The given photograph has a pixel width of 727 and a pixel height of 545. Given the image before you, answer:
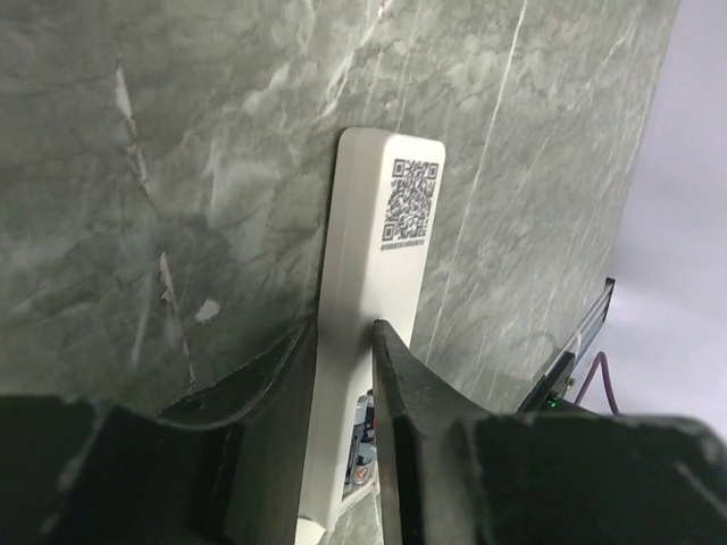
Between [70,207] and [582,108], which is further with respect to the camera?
[582,108]

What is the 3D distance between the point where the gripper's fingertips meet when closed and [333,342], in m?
0.006

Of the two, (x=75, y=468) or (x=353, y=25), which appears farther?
(x=353, y=25)

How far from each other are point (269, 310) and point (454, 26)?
0.129m

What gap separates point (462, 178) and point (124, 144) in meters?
0.154

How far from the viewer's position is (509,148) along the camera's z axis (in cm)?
24.2

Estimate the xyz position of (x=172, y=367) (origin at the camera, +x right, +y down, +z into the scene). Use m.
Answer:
(-0.051, 0.024, 0.118)

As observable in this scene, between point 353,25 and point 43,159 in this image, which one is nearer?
point 43,159

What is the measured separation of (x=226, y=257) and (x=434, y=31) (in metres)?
0.113

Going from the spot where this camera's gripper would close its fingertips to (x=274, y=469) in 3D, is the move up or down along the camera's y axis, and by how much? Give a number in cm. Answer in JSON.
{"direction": "down", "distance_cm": 2.1}

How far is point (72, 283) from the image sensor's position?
93 mm

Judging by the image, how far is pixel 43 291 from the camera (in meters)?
0.089

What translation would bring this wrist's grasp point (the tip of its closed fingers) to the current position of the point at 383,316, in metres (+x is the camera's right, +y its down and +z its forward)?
(0.013, -0.004, 0.003)

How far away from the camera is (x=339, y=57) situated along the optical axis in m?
0.131

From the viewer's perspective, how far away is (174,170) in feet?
0.337

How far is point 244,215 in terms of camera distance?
0.122m

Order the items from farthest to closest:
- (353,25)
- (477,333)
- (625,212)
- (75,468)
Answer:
(625,212) > (477,333) > (353,25) > (75,468)

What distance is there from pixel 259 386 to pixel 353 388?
6.8 cm

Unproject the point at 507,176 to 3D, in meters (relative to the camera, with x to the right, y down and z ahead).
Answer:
(0.082, -0.056, 0.250)

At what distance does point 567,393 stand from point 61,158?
2.065 feet

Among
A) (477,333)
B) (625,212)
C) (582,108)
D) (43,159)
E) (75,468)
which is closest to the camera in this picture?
(75,468)

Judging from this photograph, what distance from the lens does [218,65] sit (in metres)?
0.103

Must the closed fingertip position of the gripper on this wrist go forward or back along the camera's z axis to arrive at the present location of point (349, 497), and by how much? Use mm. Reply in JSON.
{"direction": "forward", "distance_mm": 25}

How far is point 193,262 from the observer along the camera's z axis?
0.113 meters

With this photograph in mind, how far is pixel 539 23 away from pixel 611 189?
313 millimetres

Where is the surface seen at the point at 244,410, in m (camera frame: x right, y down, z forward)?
(-0.020, 0.023, 0.074)

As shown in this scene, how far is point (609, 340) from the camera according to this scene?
70.0 cm
